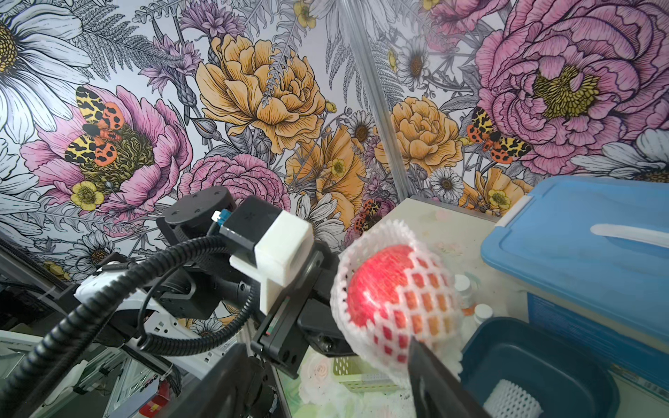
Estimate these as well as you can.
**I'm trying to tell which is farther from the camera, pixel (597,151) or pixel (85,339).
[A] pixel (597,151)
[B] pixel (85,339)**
[A]

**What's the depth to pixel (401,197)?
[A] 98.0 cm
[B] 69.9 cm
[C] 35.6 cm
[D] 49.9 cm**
[A]

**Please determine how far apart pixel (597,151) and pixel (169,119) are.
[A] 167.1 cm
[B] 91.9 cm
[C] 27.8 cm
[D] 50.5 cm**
[B]

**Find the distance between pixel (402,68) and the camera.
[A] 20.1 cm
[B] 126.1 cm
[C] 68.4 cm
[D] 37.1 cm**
[C]

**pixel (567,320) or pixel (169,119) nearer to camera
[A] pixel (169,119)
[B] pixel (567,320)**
[B]

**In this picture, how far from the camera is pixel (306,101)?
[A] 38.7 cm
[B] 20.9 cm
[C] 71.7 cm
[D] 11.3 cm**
[C]

